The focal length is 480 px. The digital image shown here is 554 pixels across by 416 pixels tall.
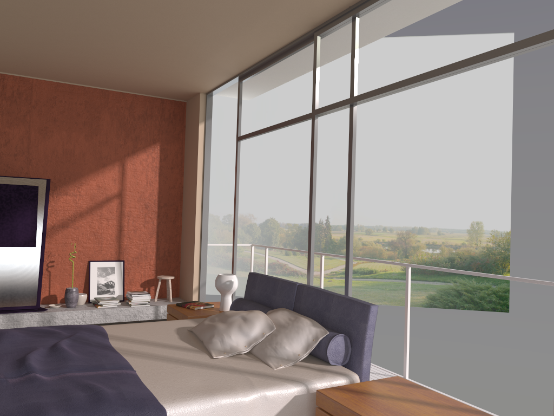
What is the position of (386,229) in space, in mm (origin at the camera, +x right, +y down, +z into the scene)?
(5136, 1007, 22605)

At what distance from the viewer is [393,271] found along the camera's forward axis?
73.7 feet

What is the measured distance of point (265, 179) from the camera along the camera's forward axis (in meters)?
23.7

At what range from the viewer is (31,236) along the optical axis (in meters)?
5.69

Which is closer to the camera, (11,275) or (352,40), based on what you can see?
(352,40)

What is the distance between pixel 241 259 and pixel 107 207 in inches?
687

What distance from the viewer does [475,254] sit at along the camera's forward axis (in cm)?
2185

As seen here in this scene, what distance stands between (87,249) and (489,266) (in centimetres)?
1969

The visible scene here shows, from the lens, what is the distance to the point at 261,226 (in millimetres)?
23673

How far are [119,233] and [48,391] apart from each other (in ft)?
14.9

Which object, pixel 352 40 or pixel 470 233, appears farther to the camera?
pixel 470 233

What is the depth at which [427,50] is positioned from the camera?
74.0ft

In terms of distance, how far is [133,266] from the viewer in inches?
264

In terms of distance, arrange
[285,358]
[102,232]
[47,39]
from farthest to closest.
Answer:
[102,232]
[47,39]
[285,358]

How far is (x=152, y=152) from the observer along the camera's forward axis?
6840 millimetres

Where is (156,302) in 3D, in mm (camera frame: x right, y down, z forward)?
(-1639, 1285, 6531)

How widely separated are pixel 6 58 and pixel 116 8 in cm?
220

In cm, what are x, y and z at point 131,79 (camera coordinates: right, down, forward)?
(-184, -162, 606)

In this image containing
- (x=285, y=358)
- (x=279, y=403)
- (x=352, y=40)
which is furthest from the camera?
(x=352, y=40)

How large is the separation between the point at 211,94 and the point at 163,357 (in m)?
4.40

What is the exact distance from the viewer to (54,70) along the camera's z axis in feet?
19.0

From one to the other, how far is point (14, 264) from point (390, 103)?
1994 centimetres

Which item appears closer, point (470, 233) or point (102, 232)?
point (102, 232)
